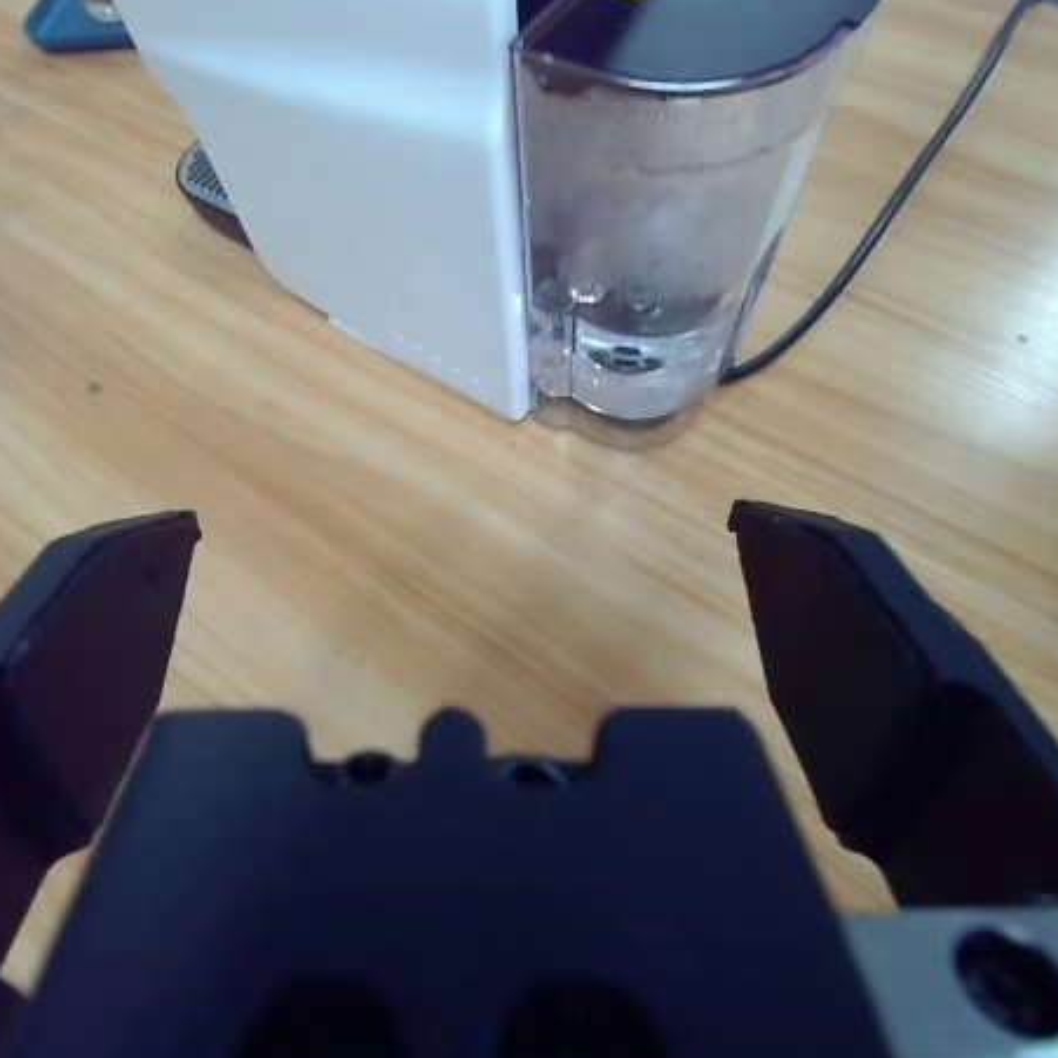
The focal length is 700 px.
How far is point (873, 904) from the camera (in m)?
0.22
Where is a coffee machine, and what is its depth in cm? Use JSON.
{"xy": [521, 167], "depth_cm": 20.9}
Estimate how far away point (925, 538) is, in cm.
28.0
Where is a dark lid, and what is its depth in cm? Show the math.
Location: (658, 19)
Edge pixels: (538, 22), (862, 22)
Size in the image = 862 − 538 = 324 px
Real size ≈ 7.9 cm
Depth = focal length × real size / size in the image = 700 × 7.9 / 324 = 17.1 cm
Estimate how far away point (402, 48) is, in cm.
19.6
